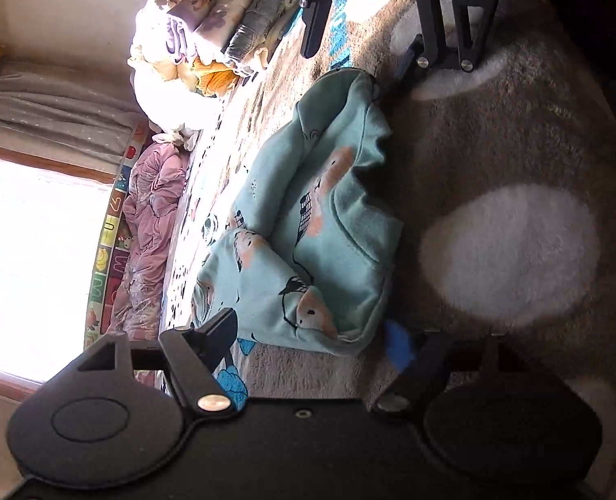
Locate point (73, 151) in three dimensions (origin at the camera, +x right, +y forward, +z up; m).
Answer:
(-1.453, 1.393, 0.603)

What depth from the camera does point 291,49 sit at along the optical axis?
405 millimetres

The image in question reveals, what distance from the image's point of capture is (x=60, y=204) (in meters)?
1.405

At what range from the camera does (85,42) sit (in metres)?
1.178

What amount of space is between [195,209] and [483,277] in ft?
2.663

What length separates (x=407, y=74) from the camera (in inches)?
6.69

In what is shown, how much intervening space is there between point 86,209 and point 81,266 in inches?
14.13

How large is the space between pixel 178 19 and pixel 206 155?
49.8 centimetres

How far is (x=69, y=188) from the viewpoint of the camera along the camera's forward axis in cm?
144.3

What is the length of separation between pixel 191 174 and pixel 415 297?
1139mm

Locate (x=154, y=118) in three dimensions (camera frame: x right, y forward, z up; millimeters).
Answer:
(-749, 1248, 644)

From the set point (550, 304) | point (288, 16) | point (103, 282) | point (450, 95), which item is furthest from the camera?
point (103, 282)

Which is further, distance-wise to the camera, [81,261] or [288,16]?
[81,261]

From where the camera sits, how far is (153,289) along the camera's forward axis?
4.197 ft

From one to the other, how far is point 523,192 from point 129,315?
1.607 meters

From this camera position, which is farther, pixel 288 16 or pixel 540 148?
pixel 288 16

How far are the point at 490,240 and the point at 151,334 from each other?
1422 millimetres

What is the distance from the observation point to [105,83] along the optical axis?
146.5 cm

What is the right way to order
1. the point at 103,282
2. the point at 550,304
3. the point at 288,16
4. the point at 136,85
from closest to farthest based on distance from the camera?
the point at 550,304 → the point at 288,16 → the point at 136,85 → the point at 103,282

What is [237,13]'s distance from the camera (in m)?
0.417

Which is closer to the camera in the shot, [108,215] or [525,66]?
[525,66]

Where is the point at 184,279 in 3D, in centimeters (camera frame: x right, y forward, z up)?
(-32.7, 75.4, -7.8)

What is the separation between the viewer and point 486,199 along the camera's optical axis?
0.385 ft
